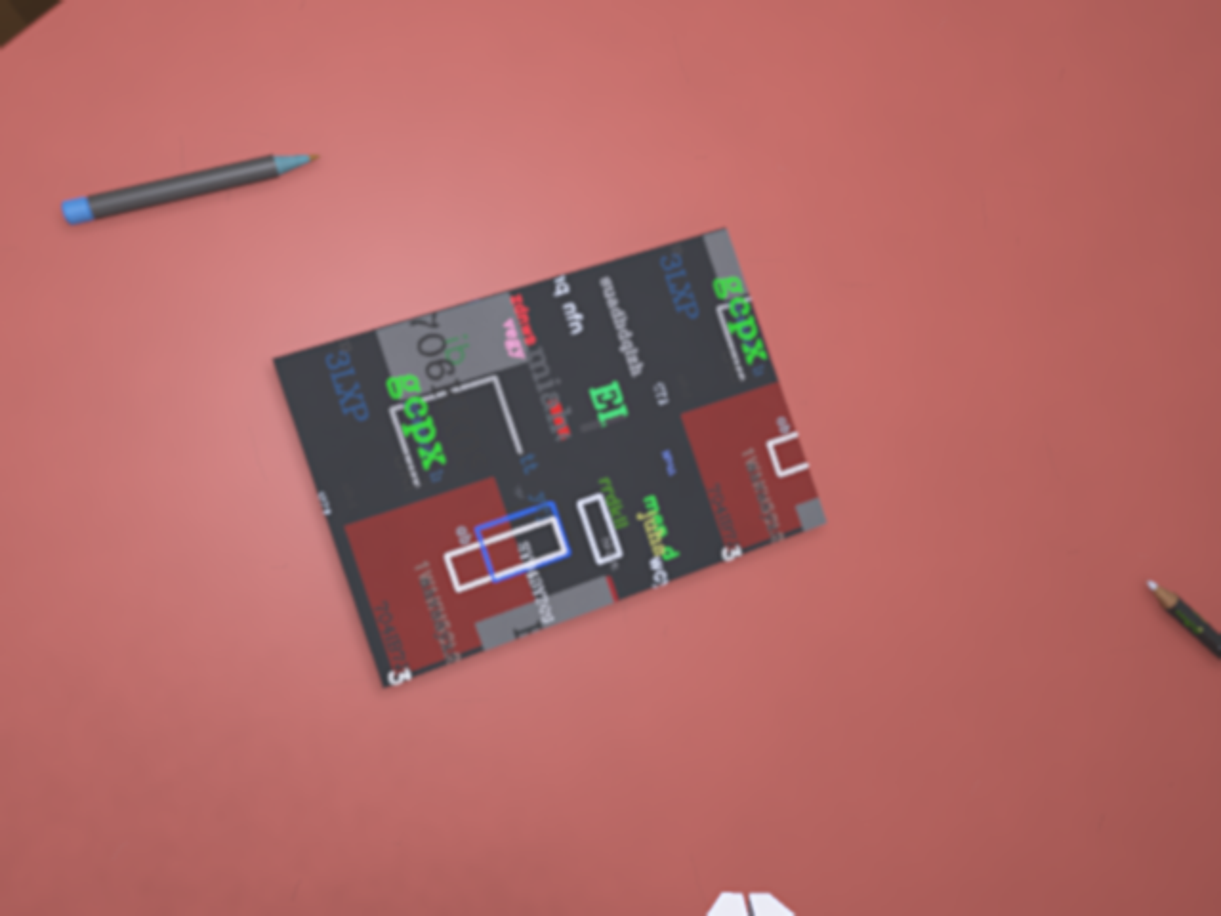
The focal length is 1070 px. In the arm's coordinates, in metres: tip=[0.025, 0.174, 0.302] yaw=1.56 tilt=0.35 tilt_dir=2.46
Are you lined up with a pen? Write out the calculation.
Pen: pixel (180, 187)
Where the gripper would land: (497, 681)
Offset right in the picture ≈ -0.121 m
Offset up in the picture ≈ 0.181 m
Picture right, in the arm's axes = (cos(yaw), sin(yaw)) = (cos(1.56), sin(1.56)) = (0.011, 1.000)
Picture up, in the arm's axes = (-sin(yaw), cos(yaw)) = (-1.000, 0.011)
Move = offset right · picture right + offset up · picture up = -0.121 · (0.011, 1.000) + 0.181 · (-1.000, 0.011) = (-0.182, -0.119) m
New position = tip + move = (0.025, 0.174) + (-0.182, -0.119) = (-0.157, 0.055) m
Length of the move = √((-0.182)² + (-0.119)²) = 0.217 m
Lined up (within 0.02 m)? 0.217 ≥ 0.02, so no
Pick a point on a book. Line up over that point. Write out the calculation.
Book: pixel (548, 451)
Where the gripper would land: (497, 681)
Offset right in the picture ≈ 0.017 m
Offset up in the picture ≈ 0.088 m
Picture right, in the arm's axes = (cos(yaw), sin(yaw)) = (cos(1.56), sin(1.56)) = (0.011, 1.000)
Picture up, in the arm's axes = (-sin(yaw), cos(yaw)) = (-1.000, 0.011)
Move = offset right · picture right + offset up · picture up = 0.017 · (0.011, 1.000) + 0.088 · (-1.000, 0.011) = (-0.088, 0.018) m
New position = tip + move = (0.025, 0.174) + (-0.088, 0.018) = (-0.063, 0.192) m
Length of the move = √((-0.088)² + 0.018²) = 0.090 m
Lined up already (within 0.02 m)? 0.090 ≥ 0.02, so no
